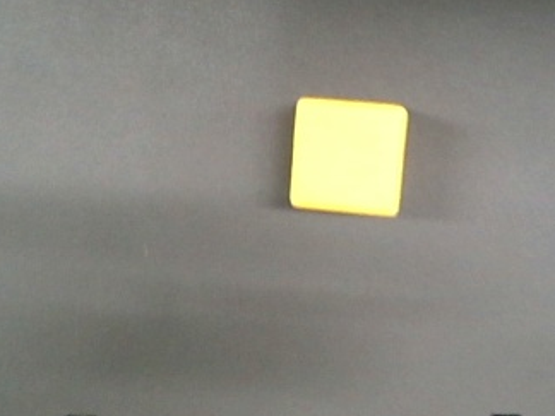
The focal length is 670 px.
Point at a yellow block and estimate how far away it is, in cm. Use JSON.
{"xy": [348, 141], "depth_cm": 29.9}
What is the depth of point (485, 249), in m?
0.353
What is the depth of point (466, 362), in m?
0.363
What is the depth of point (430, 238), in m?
0.353
